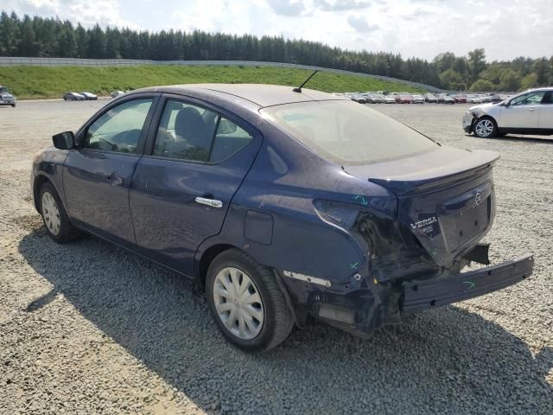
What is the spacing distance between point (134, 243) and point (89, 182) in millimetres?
808

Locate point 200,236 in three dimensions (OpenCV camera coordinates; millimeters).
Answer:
(-528, 200, 3137)

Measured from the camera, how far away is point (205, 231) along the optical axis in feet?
10.1

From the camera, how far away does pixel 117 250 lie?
4.77 meters

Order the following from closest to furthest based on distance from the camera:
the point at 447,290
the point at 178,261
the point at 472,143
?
the point at 447,290 → the point at 178,261 → the point at 472,143

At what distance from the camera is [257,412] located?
2494 millimetres

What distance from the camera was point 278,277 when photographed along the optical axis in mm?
2717

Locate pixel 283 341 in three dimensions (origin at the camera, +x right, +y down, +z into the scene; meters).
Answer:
(0.05, 0.89, 3.02)

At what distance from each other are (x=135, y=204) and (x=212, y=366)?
58.2 inches

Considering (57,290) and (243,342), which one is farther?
(57,290)

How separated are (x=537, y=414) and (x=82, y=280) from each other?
3579 mm

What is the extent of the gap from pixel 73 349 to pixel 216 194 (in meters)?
1.44

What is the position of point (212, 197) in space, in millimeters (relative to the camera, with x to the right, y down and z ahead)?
(-421, -66, 3006)

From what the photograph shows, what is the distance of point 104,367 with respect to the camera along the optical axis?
2.89 meters

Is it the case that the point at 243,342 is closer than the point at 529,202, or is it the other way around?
the point at 243,342

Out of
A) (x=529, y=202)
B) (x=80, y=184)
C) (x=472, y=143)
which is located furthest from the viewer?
(x=472, y=143)

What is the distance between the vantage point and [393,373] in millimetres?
2816

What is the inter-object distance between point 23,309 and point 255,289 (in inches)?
79.3

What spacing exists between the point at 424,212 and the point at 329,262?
594mm

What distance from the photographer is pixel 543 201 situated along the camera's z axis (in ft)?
21.6

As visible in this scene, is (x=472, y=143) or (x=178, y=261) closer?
(x=178, y=261)

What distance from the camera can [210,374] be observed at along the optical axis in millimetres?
2811

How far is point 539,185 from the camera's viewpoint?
758 cm
